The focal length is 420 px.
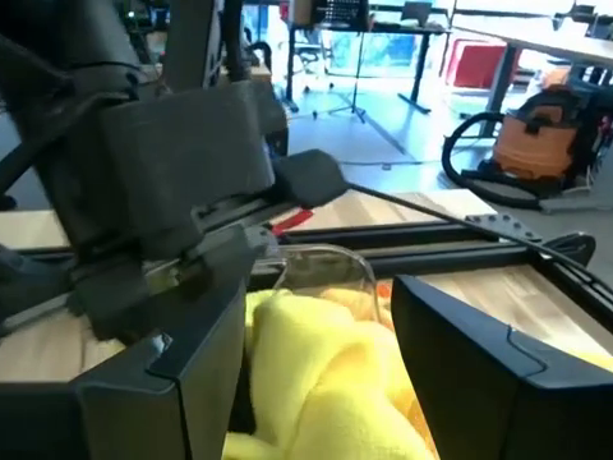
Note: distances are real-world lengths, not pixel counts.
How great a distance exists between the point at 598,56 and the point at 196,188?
2.530m

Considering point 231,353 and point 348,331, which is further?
point 348,331

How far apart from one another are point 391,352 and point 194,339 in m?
0.150

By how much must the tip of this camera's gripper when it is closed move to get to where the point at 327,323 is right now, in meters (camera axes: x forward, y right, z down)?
(0.064, 0.003, 0.021)

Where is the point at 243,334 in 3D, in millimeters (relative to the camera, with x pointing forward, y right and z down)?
(99, -15, 25)

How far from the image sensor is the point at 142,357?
64 millimetres

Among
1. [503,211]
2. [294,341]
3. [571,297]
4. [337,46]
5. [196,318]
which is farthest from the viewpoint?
[337,46]

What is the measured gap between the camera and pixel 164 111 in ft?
0.377

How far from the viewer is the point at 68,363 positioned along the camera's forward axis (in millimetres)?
305

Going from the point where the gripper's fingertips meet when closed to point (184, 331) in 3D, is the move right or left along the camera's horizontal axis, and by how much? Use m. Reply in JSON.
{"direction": "left", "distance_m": 0.028}

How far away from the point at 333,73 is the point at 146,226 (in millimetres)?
4148

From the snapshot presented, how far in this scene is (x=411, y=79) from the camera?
13.871 ft

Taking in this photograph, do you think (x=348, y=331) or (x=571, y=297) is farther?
(x=571, y=297)

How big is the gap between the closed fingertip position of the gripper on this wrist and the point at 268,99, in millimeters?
68

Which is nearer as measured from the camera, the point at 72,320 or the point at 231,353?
the point at 231,353

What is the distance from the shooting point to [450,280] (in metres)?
0.431

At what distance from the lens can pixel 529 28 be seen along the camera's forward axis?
10.021 feet

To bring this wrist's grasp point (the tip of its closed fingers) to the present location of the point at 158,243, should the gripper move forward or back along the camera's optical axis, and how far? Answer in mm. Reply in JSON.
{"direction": "forward", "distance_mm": 20}

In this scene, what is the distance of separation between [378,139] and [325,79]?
1.140 m

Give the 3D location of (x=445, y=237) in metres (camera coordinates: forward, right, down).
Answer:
(0.478, 0.156, 0.008)

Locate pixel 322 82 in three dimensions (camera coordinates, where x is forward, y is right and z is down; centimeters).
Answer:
(400.9, 15.2, -141.9)

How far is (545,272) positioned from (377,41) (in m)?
4.016

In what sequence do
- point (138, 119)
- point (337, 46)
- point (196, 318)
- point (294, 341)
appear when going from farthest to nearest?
point (337, 46)
point (294, 341)
point (138, 119)
point (196, 318)

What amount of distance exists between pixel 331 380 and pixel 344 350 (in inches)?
0.52

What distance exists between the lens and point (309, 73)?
154.71 inches

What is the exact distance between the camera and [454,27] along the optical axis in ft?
11.753

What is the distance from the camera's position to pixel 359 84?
4.156m
